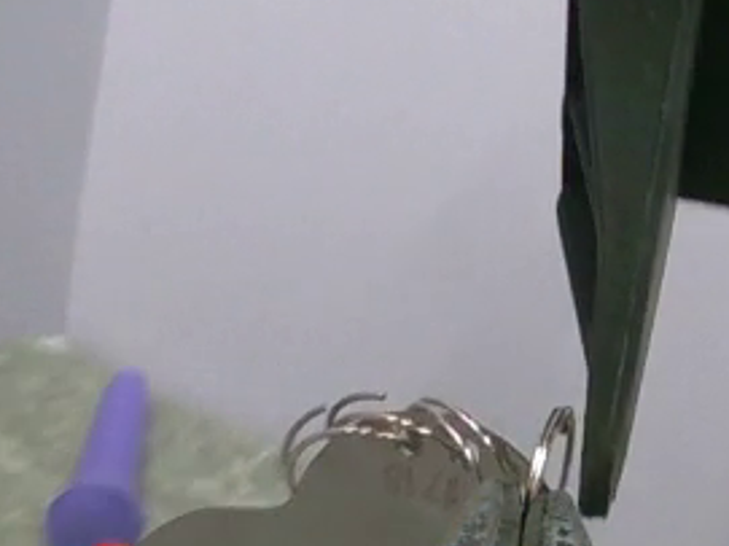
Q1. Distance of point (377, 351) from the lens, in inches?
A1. Estimated at 32.7 inches.

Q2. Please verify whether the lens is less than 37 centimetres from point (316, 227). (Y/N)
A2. N

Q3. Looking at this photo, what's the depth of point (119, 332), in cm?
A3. 93.7 centimetres.

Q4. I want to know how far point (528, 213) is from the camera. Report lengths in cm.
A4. Close to 76.0 centimetres.

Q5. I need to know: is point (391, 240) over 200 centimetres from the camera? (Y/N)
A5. N

